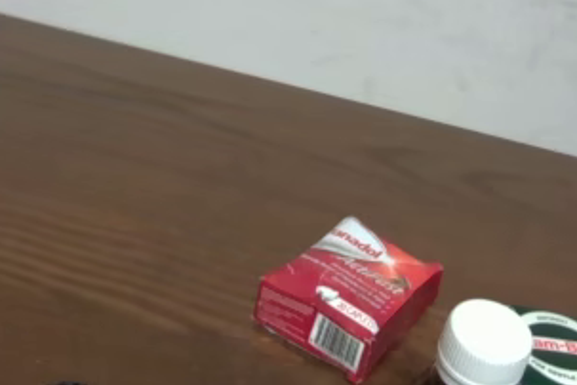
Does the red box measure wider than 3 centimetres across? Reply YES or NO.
YES

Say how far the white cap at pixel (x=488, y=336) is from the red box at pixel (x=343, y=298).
12.6 centimetres

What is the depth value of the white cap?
20.4 centimetres

